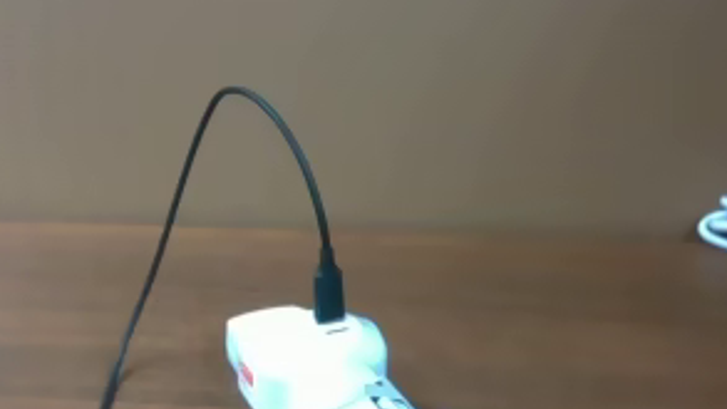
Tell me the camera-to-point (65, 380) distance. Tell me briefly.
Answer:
Seen from the camera, point (65, 380) lies at a depth of 42.7cm.
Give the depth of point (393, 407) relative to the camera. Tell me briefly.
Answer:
Seen from the camera, point (393, 407) lies at a depth of 38.5cm.
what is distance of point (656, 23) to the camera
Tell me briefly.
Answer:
The range from the camera to point (656, 23) is 62.3cm.
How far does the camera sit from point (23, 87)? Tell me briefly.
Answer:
Point (23, 87) appears at a camera distance of 60.0cm.
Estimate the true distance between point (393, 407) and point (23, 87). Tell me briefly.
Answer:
In the real scene, point (393, 407) and point (23, 87) are separated by 39.5cm, point to point.
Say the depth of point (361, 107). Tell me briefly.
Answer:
Point (361, 107) sits 62.8cm from the camera.
